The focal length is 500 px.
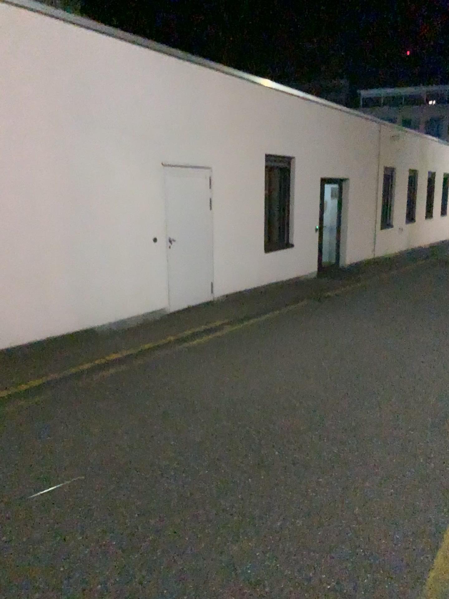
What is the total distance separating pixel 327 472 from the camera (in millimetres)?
2914

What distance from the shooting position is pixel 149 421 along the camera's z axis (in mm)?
3650

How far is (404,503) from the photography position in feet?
8.55

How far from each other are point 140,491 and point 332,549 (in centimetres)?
107

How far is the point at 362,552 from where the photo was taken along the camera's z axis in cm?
224

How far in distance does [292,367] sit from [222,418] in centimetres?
133

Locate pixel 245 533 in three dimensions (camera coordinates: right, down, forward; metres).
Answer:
(0.10, 1.14, 2.38)

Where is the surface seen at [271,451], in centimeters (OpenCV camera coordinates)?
(30, 101, 317)

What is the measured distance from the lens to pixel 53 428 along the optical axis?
3.56 meters

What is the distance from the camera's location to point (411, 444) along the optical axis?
3258mm

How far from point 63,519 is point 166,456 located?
0.77 metres

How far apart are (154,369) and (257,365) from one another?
100cm

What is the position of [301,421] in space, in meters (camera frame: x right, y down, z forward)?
(0.57, 0.93, 3.63)

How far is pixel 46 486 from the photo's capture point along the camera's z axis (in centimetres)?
280

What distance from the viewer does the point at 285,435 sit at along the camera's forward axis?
134 inches

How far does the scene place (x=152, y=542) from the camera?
7.58 ft
